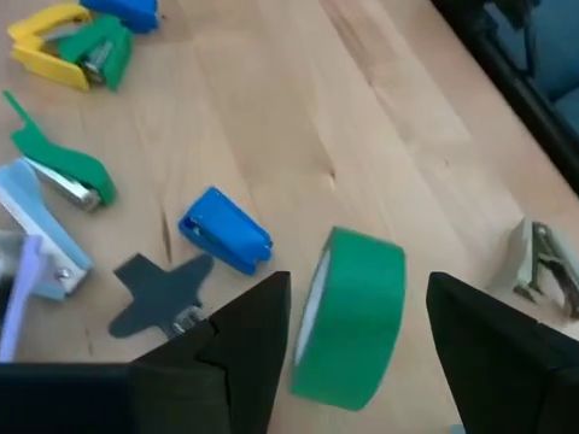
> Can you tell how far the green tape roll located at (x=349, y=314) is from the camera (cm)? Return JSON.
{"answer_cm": 10.6}
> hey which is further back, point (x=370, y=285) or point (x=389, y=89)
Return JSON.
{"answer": "point (x=389, y=89)"}
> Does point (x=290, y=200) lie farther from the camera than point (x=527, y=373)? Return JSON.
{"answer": true}
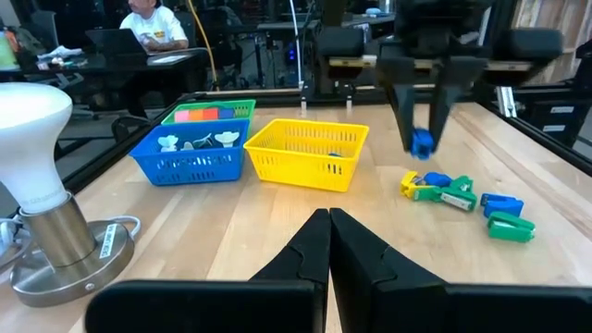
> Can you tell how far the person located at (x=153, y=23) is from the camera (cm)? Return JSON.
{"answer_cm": 209.7}
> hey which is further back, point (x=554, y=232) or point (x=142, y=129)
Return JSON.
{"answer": "point (x=142, y=129)"}
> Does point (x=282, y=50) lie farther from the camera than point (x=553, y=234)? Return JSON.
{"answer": true}
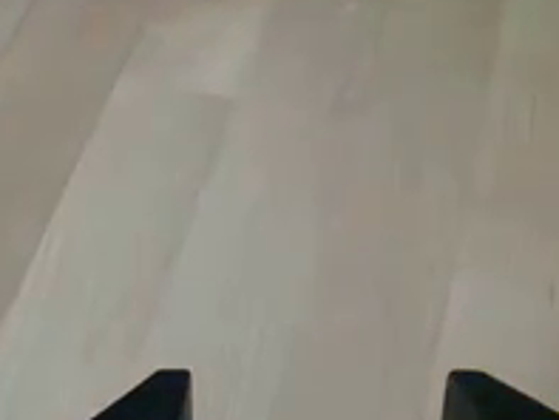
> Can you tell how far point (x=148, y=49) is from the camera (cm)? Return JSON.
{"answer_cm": 36.6}
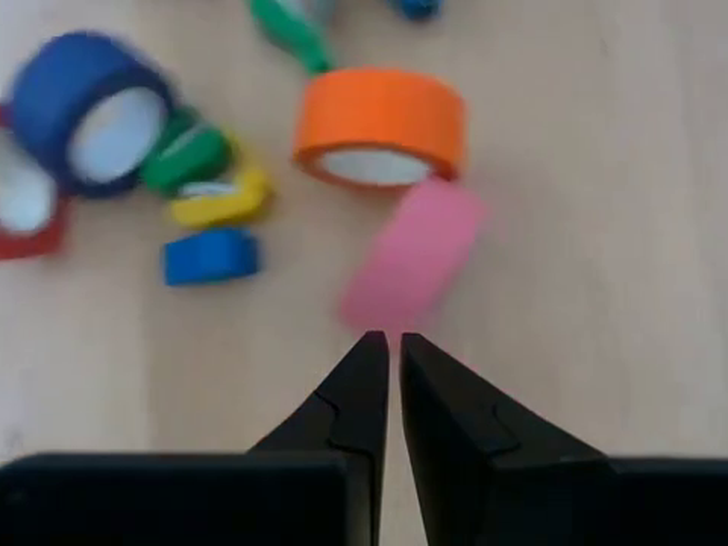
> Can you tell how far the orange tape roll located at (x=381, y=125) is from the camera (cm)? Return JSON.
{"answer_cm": 15.6}
